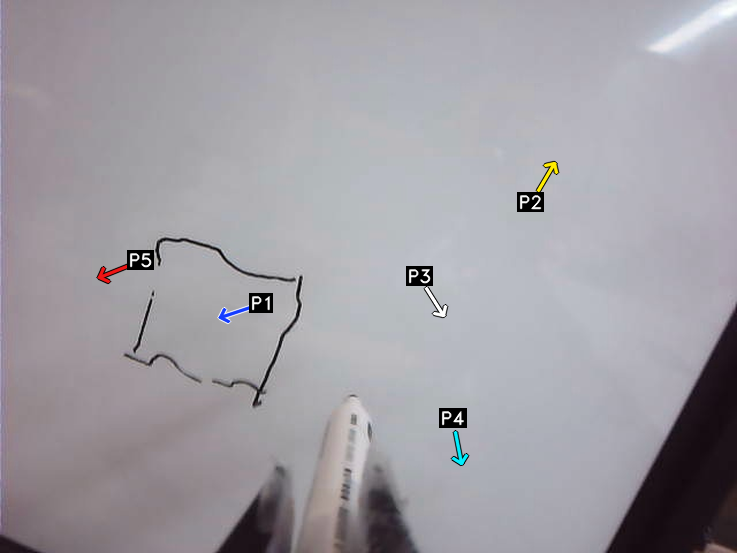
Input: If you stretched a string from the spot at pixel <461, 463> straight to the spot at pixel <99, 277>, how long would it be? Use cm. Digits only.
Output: 26.3
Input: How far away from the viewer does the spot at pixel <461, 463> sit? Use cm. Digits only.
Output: 32.4
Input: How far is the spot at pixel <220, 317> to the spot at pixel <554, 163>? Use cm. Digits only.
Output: 22.0
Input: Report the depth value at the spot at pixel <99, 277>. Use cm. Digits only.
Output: 34.8
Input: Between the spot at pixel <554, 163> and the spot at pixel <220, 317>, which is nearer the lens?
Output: spot at pixel <554, 163>
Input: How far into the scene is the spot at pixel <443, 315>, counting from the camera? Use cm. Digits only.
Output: 30.6
